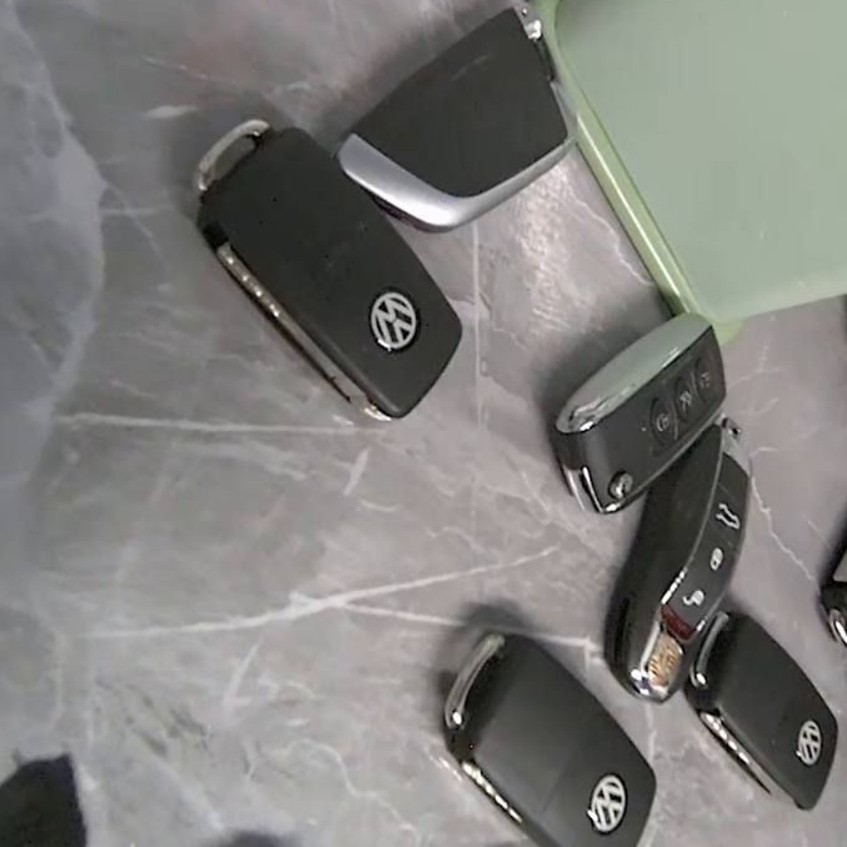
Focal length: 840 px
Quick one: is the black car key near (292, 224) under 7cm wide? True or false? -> True
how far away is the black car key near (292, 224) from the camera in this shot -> 17.9cm
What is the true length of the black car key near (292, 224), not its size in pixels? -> 6.8cm
